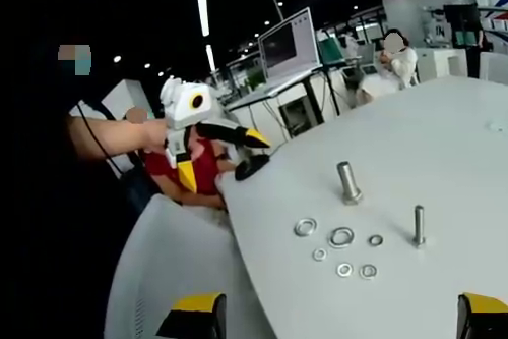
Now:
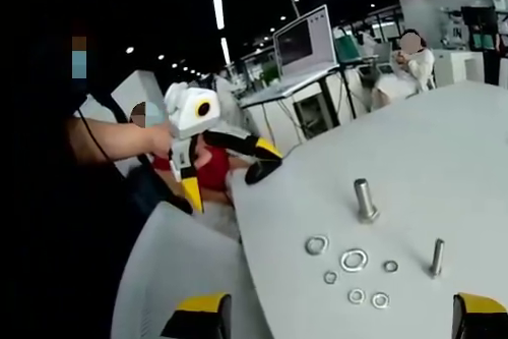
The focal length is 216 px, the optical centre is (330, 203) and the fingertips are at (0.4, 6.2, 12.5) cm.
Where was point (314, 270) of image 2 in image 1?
[303, 249]
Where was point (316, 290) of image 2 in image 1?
[306, 268]
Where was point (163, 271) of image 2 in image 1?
[156, 264]
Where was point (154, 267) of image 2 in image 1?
[148, 260]
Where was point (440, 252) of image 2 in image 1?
[420, 219]
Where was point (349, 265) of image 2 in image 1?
[336, 243]
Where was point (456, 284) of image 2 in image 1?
[441, 252]
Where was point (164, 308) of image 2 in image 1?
[157, 302]
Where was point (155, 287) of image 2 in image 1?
[149, 280]
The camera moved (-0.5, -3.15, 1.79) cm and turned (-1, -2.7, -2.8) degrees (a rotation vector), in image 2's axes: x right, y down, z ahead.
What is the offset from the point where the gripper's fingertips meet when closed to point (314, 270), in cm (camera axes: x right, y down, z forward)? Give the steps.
Same point in image 1: (303, 249)
Lens distortion: small
Corrected for the turn = (303, 249) rotated by (1, 2.7, 2.8) degrees = (311, 244)
Parallax in y = 244 - 270 = -26 px
Pixels from centre = 244 - 203 = 41 px
Depth = (focal length × move down - pixels from centre × move ahead) / parallax = (216 × (-3.15) - 41 × 1.79) / (-26) = (-680.4 - 73.39) / (-26) = -753.79 / (-26) = 29.0 cm
Right of the camera ≈ -2.3 cm
Down from the camera ≈ 9.3 cm
Offset = (right, down, depth) - fingertips = (-2.3, 9.3, 29.0) - (0.4, 6.2, 12.5) = (-2.7, 3.1, 16.5) cm
Would the fingertips close on that exact spot? no
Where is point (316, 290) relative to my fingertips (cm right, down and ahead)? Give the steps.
Same point in image 1: (306, 268)
Lens distortion: too large to triangulate
Estimated depth ≈ 25.8 cm
Right of the camera ≈ -1.8 cm
Down from the camera ≈ 11.1 cm
Offset = (right, down, depth) - fingertips = (-1.8, 11.1, 25.8) - (0.4, 6.2, 12.5) = (-2.2, 4.9, 13.3) cm
Would the fingertips close on that exact spot? no
